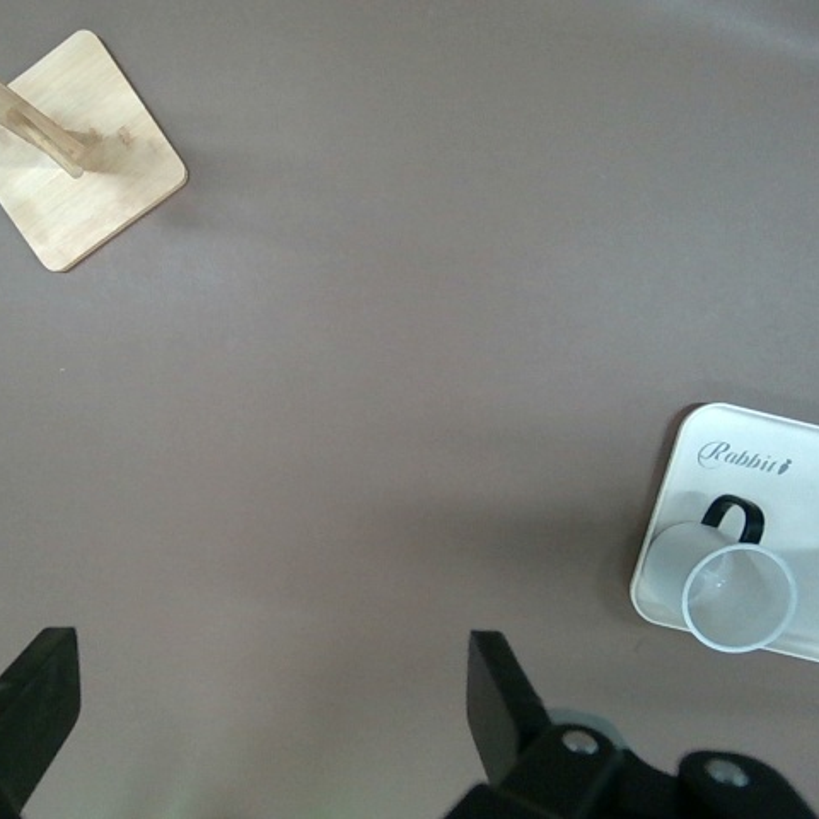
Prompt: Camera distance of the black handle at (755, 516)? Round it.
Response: 22 inches.

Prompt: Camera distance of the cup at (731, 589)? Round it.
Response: 24 inches.

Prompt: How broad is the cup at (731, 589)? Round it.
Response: 4 inches.

